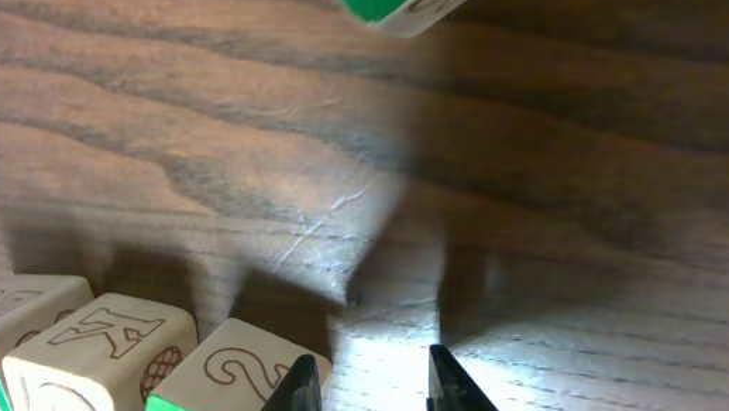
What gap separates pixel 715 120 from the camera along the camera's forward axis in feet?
0.247

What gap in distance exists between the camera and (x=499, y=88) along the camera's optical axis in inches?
3.27

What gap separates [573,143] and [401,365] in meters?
0.062

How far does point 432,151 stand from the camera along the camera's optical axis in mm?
90

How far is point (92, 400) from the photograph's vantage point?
3.74 inches

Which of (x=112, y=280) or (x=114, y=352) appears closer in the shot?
(x=114, y=352)

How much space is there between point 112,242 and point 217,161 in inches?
1.68

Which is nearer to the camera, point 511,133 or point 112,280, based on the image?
point 511,133

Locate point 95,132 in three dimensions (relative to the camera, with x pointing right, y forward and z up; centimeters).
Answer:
(-6.6, 11.1, 1.8)

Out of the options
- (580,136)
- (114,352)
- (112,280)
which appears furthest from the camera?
(112,280)

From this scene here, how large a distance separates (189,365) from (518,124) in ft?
0.277

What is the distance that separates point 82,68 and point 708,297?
5.52 inches

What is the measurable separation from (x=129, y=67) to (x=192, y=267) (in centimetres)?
4.9

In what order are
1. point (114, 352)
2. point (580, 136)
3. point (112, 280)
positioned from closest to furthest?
point (580, 136) → point (114, 352) → point (112, 280)

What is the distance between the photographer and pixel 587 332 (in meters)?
0.092

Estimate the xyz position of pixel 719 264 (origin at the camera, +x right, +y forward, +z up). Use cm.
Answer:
(6.4, 8.1, -1.1)

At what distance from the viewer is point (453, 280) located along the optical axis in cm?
9.7

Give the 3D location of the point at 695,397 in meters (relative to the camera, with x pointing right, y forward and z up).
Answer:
(0.066, 0.089, -0.038)

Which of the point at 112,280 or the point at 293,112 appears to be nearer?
the point at 293,112

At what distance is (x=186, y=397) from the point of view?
0.092 metres

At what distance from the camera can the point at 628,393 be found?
93 millimetres

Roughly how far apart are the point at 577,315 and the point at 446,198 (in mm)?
35

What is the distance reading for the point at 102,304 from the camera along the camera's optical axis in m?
0.120
